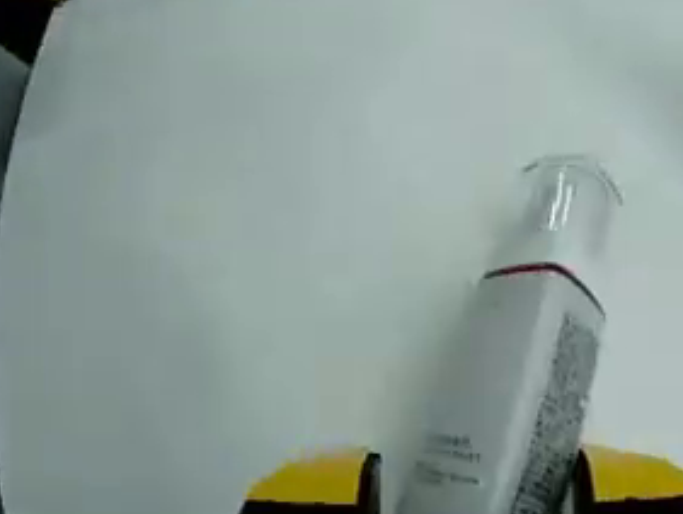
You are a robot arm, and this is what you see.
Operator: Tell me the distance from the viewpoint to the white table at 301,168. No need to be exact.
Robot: Maybe 8 inches.
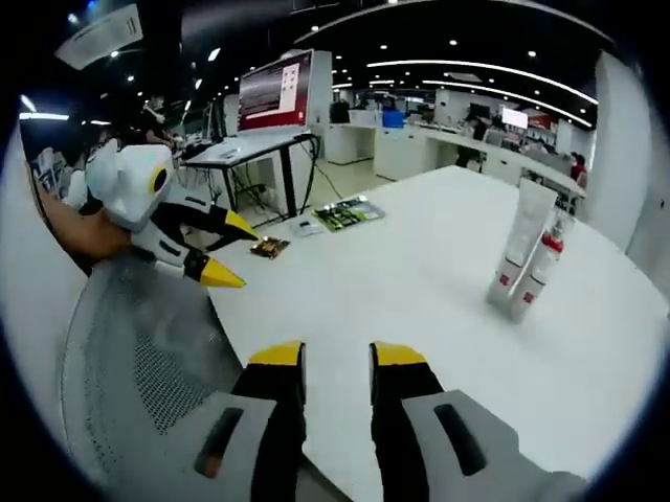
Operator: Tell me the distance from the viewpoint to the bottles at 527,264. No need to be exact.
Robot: Maybe 8 inches.
